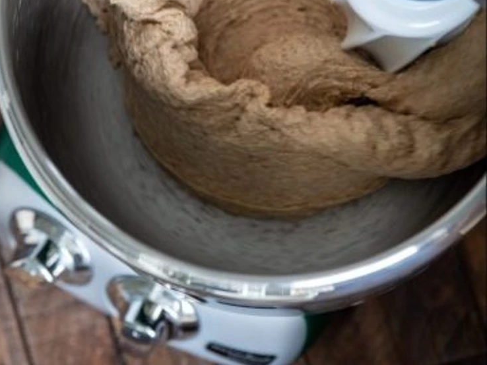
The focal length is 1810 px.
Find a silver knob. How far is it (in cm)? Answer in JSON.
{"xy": [150, 313], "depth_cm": 119.3}
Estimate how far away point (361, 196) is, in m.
1.051
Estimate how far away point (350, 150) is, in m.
0.997
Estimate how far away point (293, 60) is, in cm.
103.7
